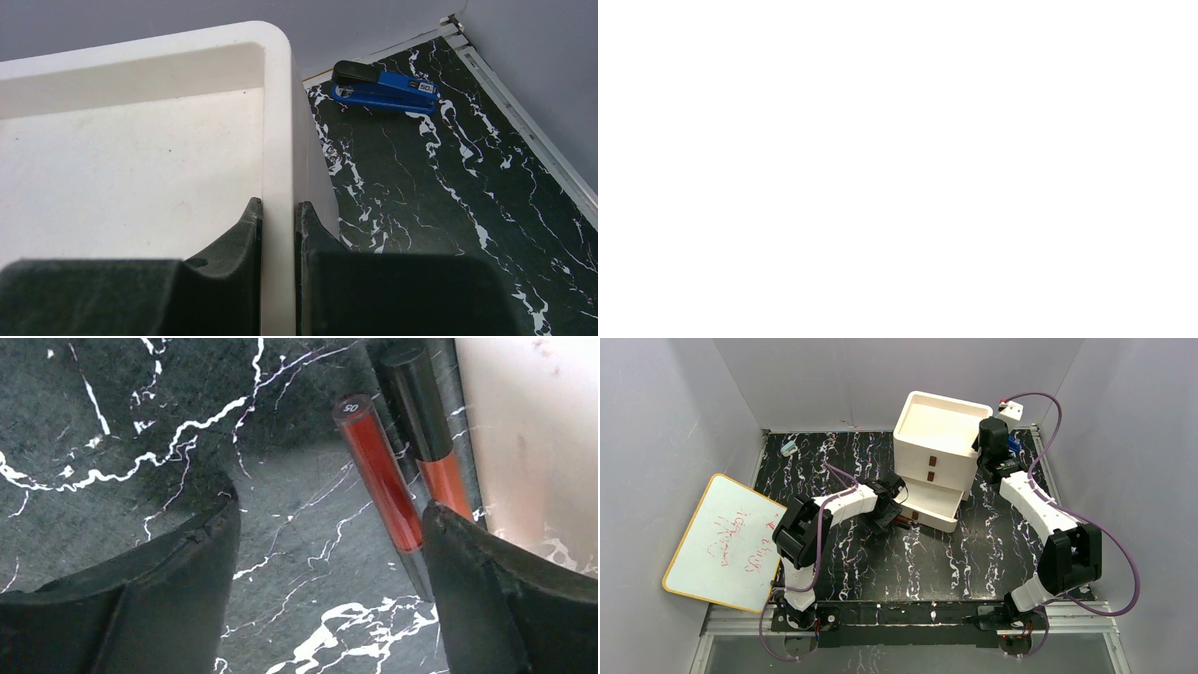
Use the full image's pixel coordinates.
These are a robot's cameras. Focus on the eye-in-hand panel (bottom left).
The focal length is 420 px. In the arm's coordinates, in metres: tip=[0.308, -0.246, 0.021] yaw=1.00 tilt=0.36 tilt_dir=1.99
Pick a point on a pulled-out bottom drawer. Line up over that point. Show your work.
Pulled-out bottom drawer: pixel (571, 415)
Spot straight below the gripper: (325, 497)
Offset right in the picture ≈ 0.040 m
Offset up in the picture ≈ 0.059 m
Picture right, in the arm's axes = (cos(yaw), sin(yaw)) = (cos(1.00), sin(1.00)) = (0.540, 0.841)
Picture up, in the arm's axes = (-sin(yaw), cos(yaw)) = (-0.841, 0.540)
Move = offset right × picture right + offset up × picture up = 0.040 × (0.540, 0.841) + 0.059 × (-0.841, 0.540) = (-0.028, 0.066) m
Goal = tip + move = (0.308, -0.246) + (-0.028, 0.066) = (0.280, -0.180) m
Distance to move = √((-0.028)² + 0.066²) = 0.072 m
Lined up already (within 0.02 m)? 0.072 ≥ 0.02, so no
